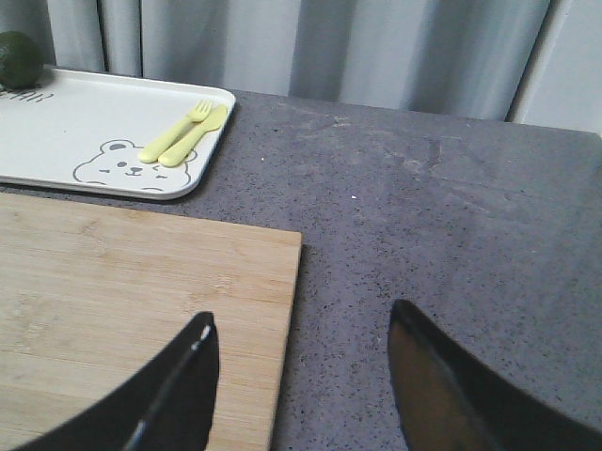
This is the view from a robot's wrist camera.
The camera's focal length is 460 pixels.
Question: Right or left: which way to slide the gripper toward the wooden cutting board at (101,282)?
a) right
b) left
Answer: b) left

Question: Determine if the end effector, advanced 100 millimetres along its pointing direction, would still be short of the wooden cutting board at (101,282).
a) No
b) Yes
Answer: b) Yes

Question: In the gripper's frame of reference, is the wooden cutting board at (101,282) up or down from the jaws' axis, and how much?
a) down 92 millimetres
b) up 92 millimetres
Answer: a) down 92 millimetres

